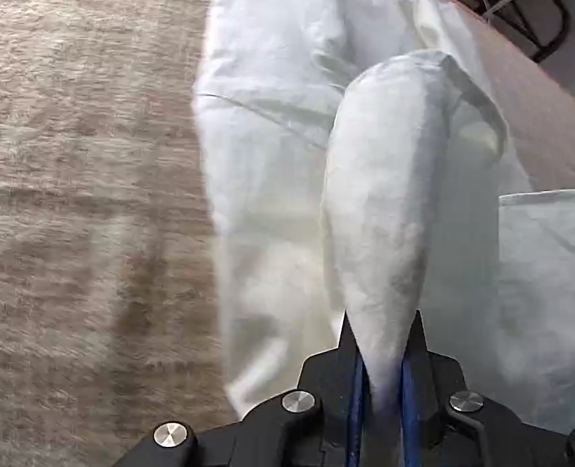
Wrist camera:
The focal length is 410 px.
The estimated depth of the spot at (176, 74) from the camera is 19.9 cm.
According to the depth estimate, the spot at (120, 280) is 14.9 cm from the camera.
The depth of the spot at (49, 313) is 13.1 cm.
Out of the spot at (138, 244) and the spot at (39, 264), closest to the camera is the spot at (39, 264).
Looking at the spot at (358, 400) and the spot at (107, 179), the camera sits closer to the spot at (358, 400).
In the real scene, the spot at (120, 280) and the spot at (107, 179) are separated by 4.3 cm, point to point.
